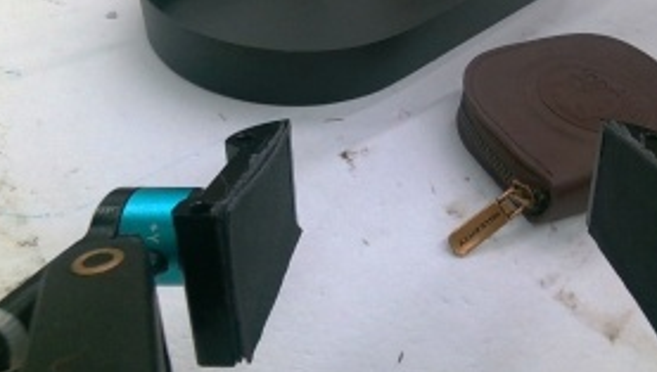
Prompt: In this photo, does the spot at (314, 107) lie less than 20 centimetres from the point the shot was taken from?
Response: No.

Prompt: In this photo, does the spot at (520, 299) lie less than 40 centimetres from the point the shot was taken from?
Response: Yes.

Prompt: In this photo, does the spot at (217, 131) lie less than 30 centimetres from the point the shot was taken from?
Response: Yes.

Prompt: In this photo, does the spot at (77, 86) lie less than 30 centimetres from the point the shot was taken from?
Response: Yes.

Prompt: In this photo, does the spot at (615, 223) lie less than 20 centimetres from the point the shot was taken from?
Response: Yes.

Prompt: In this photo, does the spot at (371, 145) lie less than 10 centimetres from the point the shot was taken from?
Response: No.

